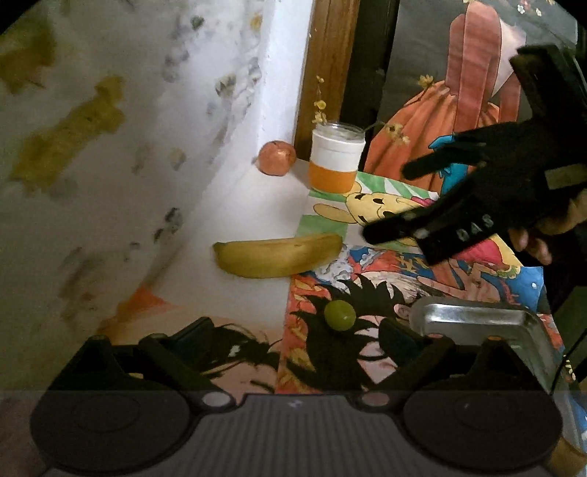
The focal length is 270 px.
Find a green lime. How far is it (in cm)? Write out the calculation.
Position in the image: (339, 313)
Opposite edges: (324, 315), (356, 315)
Span in pixels = 356 − 324 = 32 px
Physical span ≈ 2.7 cm
Depth = focal length × physical span ÷ span in pixels = 270 × 2.7 ÷ 32 = 22.8 cm
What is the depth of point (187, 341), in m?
0.108
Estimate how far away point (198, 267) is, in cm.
25.9
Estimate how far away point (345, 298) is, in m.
0.259
